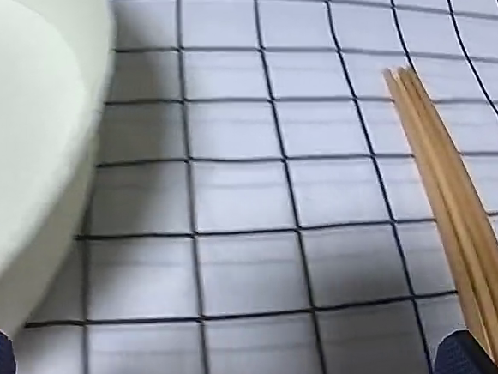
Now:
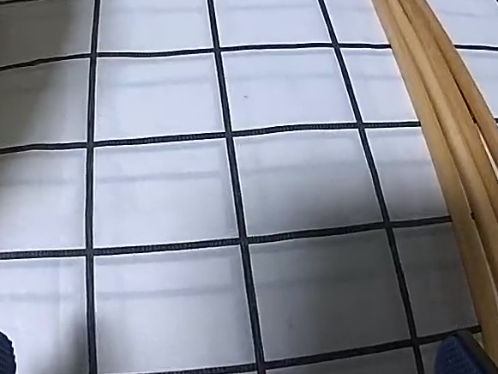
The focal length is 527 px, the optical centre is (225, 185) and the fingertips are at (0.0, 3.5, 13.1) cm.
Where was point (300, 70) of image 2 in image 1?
[344, 177]
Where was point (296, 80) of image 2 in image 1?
[342, 185]
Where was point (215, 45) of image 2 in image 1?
[281, 154]
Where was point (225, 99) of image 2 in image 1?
[293, 201]
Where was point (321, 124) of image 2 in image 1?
[362, 221]
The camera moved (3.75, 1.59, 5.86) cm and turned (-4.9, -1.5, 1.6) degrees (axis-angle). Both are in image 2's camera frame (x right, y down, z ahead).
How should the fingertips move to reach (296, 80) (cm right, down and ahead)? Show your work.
Match in image 1: (342, 185)
Lens distortion: small
Without the rotation = (342, 185) rotated by (4.9, 1.5, -1.6) degrees = (356, 136)
Shift in x = 356 - 296 = 60 px
Pixels from centre = 356 - 225 = 131 px
Depth = (focal length × move right - pixels from centre × move ahead) / shift = (527 × 3.75 - 131 × 5.86) / 60 = (1976.25 - 767.66) / 60 = 1208.59 / 60 = 20.1 cm
Right of the camera = (x - centre x) × depth / focal length = (296 - 225) × 20.1 / 527 = 2.7 cm
Down from the camera = (y - centre y) × depth / focal length = (80 - 185) × 20.1 / 527 = -4.0 cm
From the fingertips = (right, down, depth) - fingertips = (2.7, -4.0, 20.1) - (0.0, 3.5, 13.1) = (2.7, -7.5, 7.0) cm
Between the fingers? no
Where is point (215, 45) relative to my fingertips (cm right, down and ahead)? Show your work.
Match in image 1: (281, 154)
Lens distortion: small
Without the rotation = (281, 154) rotated by (4.9, 1.5, -1.6) degrees = (294, 106)
Shift in x = 294 - 215 = 79 px
Pixels from centre = 294 - 225 = 69 px
Depth = (focal length × move right - pixels from centre × move ahead) / shift = (527 × 3.75 - 69 × 5.86) / 79 = (1976.25 - 404.34) / 79 = 1571.91 / 79 = 19.9 cm
Right of the camera ≈ -0.4 cm
Down from the camera ≈ -5.5 cm
From the fingertips = (right, down, depth) - fingertips = (-0.4, -5.5, 19.9) - (0.0, 3.5, 13.1) = (-0.4, -9.0, 6.8) cm
Between the fingers? no
